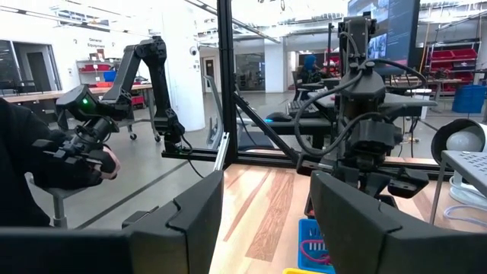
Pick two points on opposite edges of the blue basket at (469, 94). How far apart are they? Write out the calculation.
Actual size ≈ 52.9 cm
Opposite edges: (466, 112), (472, 85)
Apparent size = √((472 - 466)² + (112 - 85)²) = 28 px
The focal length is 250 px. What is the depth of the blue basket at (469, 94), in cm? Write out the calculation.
Depth = focal length × actual size / apparent size = 250 × 52.9 / 28 = 472.3 cm
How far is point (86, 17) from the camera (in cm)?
484.6
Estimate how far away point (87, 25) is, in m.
4.845
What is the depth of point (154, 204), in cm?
221.3
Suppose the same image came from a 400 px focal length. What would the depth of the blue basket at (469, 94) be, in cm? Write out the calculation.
Depth = focal length × actual size / apparent size = 400 × 52.9 / 28 = 755.7 cm
